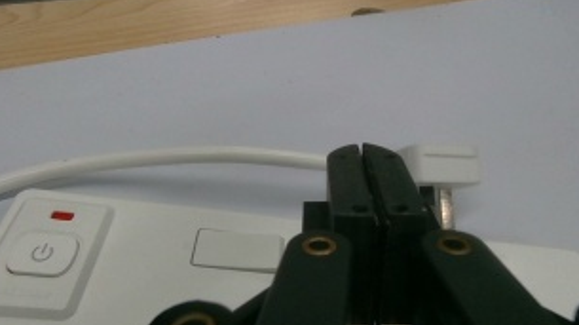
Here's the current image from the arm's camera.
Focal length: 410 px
Input: the power button, width
Report lengths in centimetres.
Output: about 1.8 cm
Input: How far off is the white power strip @ (92,261) from the red indicator @ (57,215)? Report lengths in centimetres.
Output: about 2.0 cm
